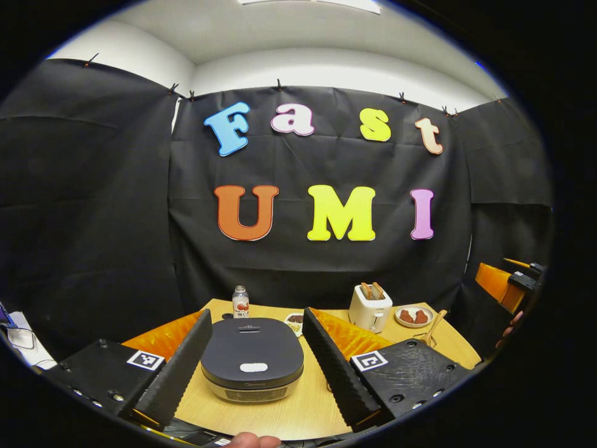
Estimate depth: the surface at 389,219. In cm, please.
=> 91.2 cm
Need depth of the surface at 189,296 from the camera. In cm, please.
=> 88.0 cm
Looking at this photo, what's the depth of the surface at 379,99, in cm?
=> 91.4 cm
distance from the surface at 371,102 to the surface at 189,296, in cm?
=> 161.7 cm
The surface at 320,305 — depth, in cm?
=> 90.9 cm
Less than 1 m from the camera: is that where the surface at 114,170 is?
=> yes
